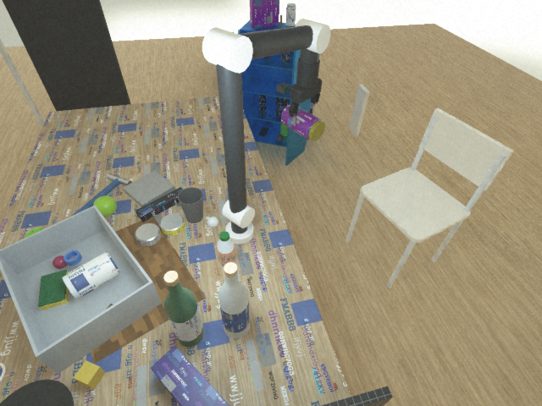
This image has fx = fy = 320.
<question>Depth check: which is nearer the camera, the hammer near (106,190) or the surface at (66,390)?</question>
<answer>the surface at (66,390)</answer>
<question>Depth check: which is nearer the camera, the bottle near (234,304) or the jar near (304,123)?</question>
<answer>the bottle</answer>
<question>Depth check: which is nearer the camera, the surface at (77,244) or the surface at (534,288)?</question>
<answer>the surface at (77,244)</answer>
